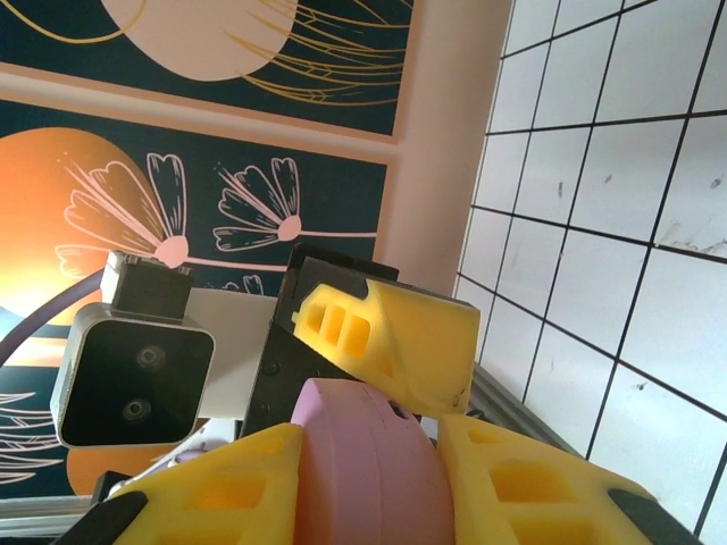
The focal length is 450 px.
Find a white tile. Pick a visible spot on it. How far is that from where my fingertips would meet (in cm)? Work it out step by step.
Where the fingertips would meet: pixel (373, 442), depth ≈ 9.3 cm
White tile: pixel (629, 159), depth ≈ 38.6 cm
Ahead = object depth - fingertip depth = 38.6 - 9.3 = 29.3 cm
Right of the fingertips ≈ 22.9 cm
Down from the fingertips ≈ -13.7 cm
Distance = sqrt(ahead^2 + right^2 + down^2) = sqrt(29.3^2 + 22.9^2 + (-13.7)^2) = 39.6 cm
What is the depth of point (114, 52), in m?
0.57
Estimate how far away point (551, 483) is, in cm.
6.7
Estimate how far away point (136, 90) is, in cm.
58.3
